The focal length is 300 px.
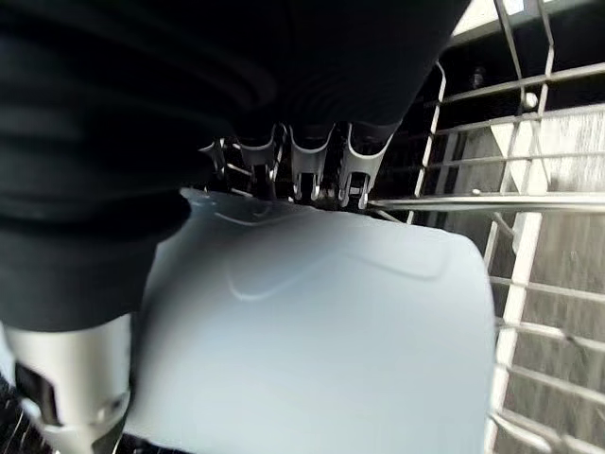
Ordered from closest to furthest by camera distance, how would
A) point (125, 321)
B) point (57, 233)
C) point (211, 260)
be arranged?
point (57, 233), point (125, 321), point (211, 260)

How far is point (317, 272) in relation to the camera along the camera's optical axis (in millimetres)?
95

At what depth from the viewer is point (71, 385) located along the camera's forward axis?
7.4 centimetres

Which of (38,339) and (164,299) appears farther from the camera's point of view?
(164,299)

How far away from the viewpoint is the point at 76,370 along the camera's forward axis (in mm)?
72

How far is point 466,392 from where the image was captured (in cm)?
8.1

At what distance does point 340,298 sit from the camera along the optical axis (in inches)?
3.58

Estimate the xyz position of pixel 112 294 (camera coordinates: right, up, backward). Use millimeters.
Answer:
(-39, -12, -67)

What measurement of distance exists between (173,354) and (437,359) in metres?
0.076

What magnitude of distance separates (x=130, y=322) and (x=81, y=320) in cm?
1.6

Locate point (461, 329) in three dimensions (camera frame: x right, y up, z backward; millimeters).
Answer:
(50, -25, -86)

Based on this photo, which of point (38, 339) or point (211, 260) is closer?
point (38, 339)

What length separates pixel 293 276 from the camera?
3.72 inches

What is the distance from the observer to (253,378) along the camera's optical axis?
0.086 meters

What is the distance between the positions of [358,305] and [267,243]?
35mm

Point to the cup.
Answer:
[312, 331]

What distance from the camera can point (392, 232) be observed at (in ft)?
0.343

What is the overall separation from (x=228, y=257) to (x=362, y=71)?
6.5cm
